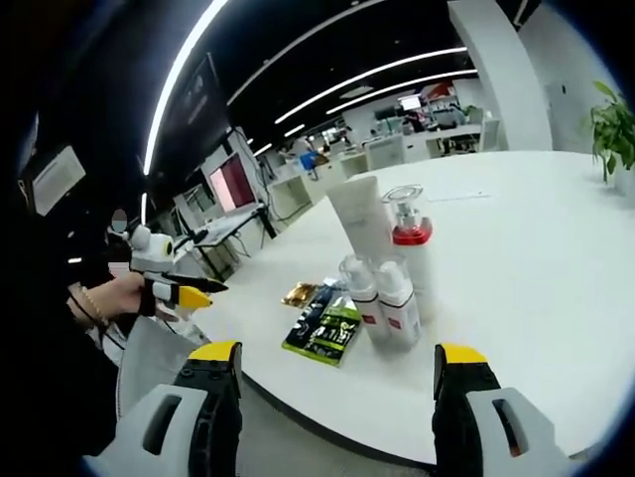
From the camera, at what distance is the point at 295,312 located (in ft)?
1.196

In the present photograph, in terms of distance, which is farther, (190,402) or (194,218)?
(194,218)

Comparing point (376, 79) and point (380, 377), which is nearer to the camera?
point (380, 377)

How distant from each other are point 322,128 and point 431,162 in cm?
498.6

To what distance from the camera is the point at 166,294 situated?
217mm

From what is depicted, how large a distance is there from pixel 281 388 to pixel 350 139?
19.249ft

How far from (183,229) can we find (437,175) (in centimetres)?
161.4

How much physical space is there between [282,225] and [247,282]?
3.294 m

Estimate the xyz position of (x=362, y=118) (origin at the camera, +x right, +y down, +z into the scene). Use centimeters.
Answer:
(87.3, -347.6, 480.9)

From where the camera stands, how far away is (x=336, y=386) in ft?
0.689

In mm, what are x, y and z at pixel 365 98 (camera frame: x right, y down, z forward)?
(931, -3921, 4429)

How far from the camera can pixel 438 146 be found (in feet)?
7.588

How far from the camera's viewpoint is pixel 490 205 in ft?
1.276

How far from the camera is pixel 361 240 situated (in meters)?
0.229

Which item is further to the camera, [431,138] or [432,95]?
[432,95]

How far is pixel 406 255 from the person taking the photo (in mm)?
196

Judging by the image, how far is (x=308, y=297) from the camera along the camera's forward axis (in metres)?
0.387
